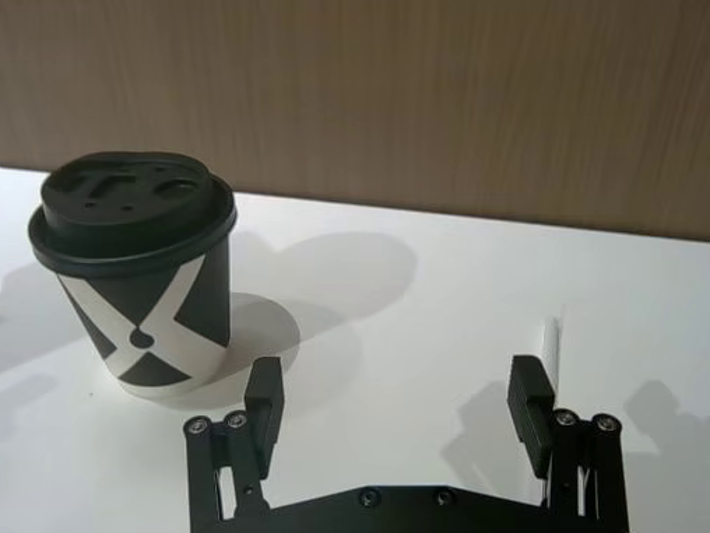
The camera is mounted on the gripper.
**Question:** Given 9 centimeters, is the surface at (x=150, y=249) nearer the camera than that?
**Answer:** no

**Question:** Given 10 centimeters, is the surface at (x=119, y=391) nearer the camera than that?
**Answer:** no

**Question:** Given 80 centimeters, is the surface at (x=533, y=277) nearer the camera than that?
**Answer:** yes

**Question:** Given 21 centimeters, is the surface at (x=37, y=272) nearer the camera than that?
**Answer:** no

